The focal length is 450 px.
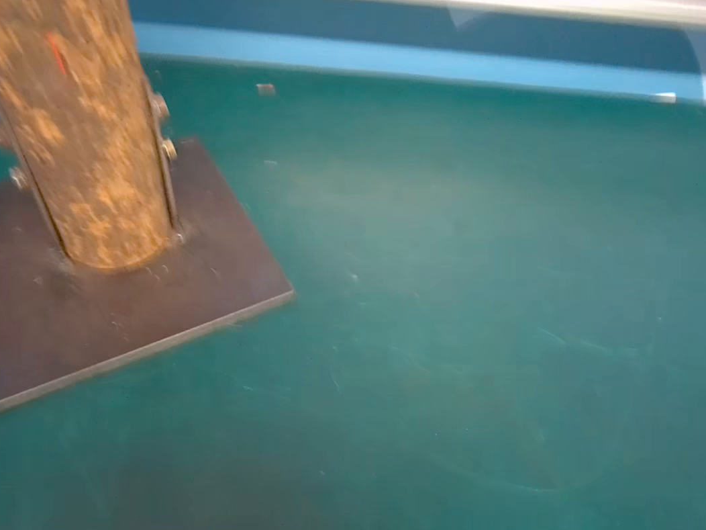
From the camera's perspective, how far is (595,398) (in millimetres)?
213

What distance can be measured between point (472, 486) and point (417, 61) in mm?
324

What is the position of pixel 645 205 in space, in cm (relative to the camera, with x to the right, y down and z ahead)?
(17.7, -3.4, 30.6)

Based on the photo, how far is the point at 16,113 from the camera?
0.150m

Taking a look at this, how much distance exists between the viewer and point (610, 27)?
1.301ft

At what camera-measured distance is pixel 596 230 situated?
0.285m

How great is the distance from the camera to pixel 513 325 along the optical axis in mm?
231

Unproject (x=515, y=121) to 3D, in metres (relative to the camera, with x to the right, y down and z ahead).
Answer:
(0.112, -0.095, 0.343)

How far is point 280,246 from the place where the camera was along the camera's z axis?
0.776 feet

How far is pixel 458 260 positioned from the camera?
251 mm

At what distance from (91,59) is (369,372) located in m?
0.156

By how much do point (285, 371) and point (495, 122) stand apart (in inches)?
9.39

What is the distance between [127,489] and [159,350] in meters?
0.054

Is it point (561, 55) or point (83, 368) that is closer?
point (83, 368)

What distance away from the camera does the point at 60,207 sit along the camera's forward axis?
0.589 feet

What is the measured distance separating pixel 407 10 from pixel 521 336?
266 millimetres

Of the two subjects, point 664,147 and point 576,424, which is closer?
point 576,424

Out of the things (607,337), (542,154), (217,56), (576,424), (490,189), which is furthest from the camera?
(217,56)

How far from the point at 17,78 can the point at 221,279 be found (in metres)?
0.110

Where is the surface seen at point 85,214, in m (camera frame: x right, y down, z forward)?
(-0.116, -0.020, 0.181)

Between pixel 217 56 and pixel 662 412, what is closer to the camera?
pixel 662 412

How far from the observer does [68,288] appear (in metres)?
0.197

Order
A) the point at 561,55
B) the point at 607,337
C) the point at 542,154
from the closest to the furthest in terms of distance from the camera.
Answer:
1. the point at 607,337
2. the point at 542,154
3. the point at 561,55
